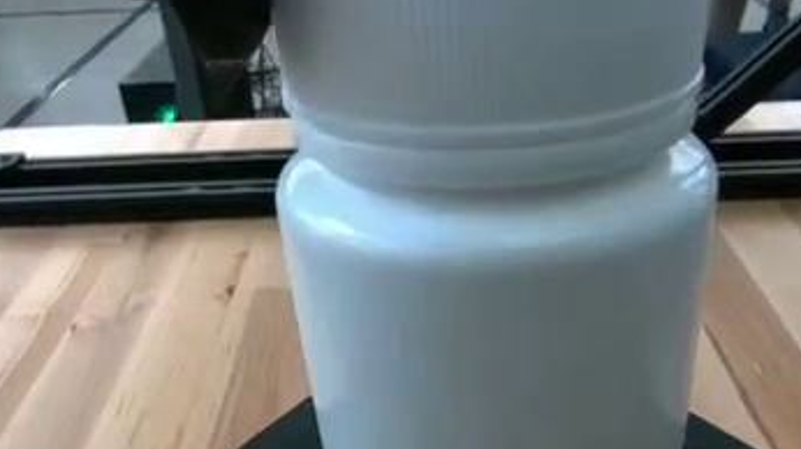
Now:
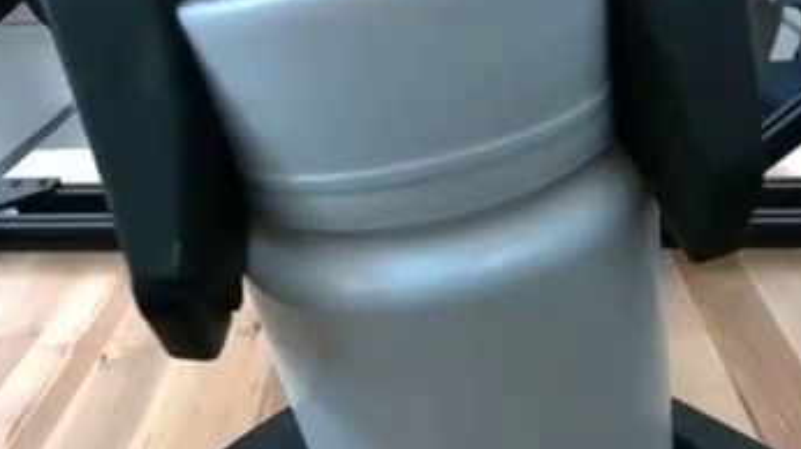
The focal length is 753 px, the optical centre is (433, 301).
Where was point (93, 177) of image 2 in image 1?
[58, 152]
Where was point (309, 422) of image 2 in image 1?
moved
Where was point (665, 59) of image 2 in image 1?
moved
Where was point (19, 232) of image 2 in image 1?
out of view
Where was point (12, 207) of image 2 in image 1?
out of view
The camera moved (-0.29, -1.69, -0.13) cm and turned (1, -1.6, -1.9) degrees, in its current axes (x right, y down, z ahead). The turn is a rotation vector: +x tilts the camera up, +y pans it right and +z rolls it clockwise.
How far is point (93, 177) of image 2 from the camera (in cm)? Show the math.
In image 1: (58, 152)
Lens distortion: small
Corrected for the turn = (58, 152) rotated by (-1, 1.6, 1.9) degrees = (90, 156)
Parallax in y = 156 − 177 = -21 px
Pixels from centre = 156 − 301 = -145 px
Depth = (focal length × move down − pixels from centre × move ahead) ÷ parallax = (753 × (-1.69) − (-145) × (-0.13)) ÷ (-21) = (-1272.57 − 18.85) ÷ (-21) = -1291.42 ÷ (-21) = 61.5 cm
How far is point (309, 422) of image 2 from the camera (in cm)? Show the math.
In image 1: it moved, so can't triangulate
Depth ≈ 7.3 cm
